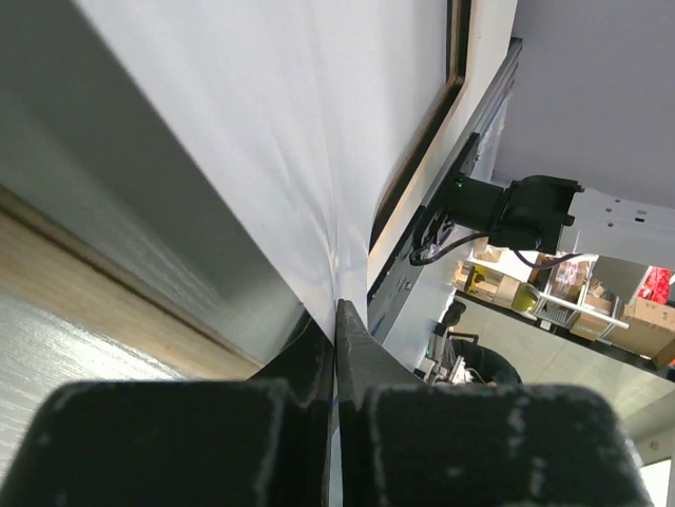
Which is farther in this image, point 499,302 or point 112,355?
point 499,302

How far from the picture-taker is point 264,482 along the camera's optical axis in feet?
0.097

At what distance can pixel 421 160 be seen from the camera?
349mm

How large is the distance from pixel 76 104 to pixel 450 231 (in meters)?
0.510

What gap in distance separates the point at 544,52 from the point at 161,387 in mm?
777

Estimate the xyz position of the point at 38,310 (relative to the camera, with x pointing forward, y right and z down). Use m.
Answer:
(0.120, -0.089, 0.018)

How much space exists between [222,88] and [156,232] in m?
0.057

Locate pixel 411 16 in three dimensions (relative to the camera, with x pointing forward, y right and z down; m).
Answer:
(0.268, 0.047, -0.154)

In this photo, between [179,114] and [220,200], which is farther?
[220,200]

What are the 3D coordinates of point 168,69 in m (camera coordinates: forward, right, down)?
(0.127, -0.054, -0.056)

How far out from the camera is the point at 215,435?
30 millimetres

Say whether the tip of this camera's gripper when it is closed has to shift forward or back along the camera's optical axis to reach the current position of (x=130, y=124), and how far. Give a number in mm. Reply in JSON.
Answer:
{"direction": "back", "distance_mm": 28}

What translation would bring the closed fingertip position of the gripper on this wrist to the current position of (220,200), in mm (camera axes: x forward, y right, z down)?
(18, -47, -38)

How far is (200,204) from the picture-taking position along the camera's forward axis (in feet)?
0.518

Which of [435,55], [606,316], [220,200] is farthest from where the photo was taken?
[606,316]

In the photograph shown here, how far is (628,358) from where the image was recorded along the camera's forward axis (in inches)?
147.17

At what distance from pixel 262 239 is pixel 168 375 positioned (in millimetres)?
76

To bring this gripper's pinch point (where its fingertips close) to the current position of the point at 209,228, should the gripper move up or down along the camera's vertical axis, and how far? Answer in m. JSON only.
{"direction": "up", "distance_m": 0.027}

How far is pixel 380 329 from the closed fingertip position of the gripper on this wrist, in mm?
335

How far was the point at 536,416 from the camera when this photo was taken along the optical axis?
0.031 metres

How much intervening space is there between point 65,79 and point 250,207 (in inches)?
3.52

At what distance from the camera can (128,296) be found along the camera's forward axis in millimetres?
145

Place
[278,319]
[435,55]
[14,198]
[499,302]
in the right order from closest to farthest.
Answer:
[14,198], [278,319], [435,55], [499,302]

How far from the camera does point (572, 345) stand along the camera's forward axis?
12.842 feet

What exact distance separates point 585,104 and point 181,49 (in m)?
0.743

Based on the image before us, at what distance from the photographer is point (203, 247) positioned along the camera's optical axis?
16.8 cm

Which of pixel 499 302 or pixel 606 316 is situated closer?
pixel 499 302
